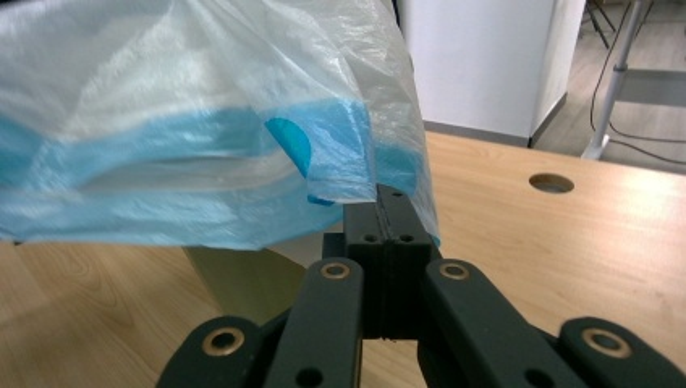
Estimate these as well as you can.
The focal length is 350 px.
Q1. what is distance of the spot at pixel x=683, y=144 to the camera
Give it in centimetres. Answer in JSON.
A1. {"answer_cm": 163.0}

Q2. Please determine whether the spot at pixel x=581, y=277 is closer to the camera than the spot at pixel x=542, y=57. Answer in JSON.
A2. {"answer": true}

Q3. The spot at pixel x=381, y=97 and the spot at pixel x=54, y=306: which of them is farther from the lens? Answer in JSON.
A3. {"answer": "spot at pixel x=54, y=306"}

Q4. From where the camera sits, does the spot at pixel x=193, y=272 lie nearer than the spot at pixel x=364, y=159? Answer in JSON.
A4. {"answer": false}

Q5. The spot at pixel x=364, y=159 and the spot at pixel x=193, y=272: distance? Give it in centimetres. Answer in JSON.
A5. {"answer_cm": 32.5}

